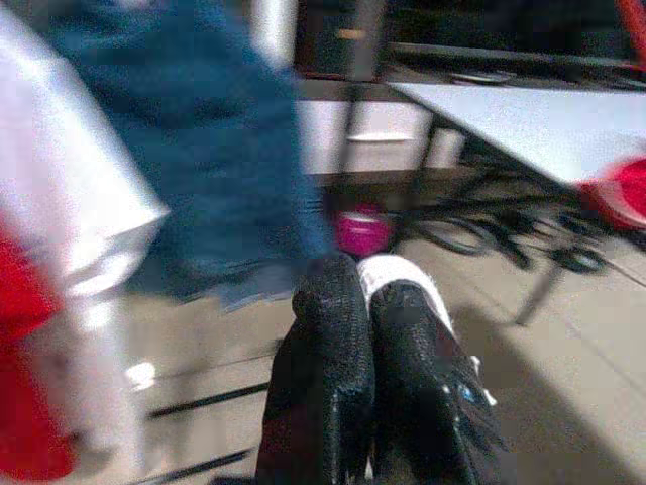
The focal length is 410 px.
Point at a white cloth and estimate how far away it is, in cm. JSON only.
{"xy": [77, 202], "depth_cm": 35.6}
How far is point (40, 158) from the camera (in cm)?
34.7
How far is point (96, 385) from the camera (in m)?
0.492
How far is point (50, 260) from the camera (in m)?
0.396
